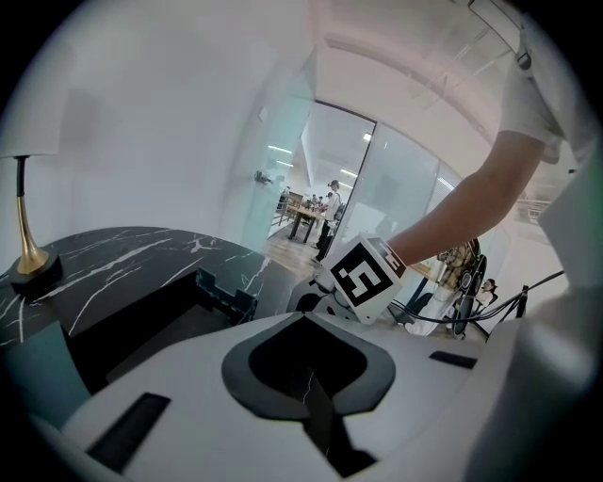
How much distance lies between point 313,285 and point 268,135, point to point?
A. 0.74 m
B. 3.61 m
C. 2.13 m
D. 1.25 m
D
Is point 334,173 less than 4.9 m away from where the picture was taken?
A. No
B. Yes
B
How far away from the viewer does point 326,163 sit?
A. 1.94 m
B. 1.09 m
A
Which one's nearer, point 313,285 or point 387,186?
A. point 313,285
B. point 387,186
A
Distance of point 186,195 relative to point 326,163?
A. 1.92 m
B. 1.25 m
C. 2.95 m
D. 0.81 m
A
So which is further, point 412,285 or point 268,135?
A. point 412,285
B. point 268,135
A
Tell me how far into the scene point 186,195 sits, measured from the camera.
A. 0.29 m
B. 0.54 m
B
Between point 334,173 and point 412,285, how far is it?
A. 1.00 m
B. 10.21 m
C. 2.17 m
D. 4.71 m
C
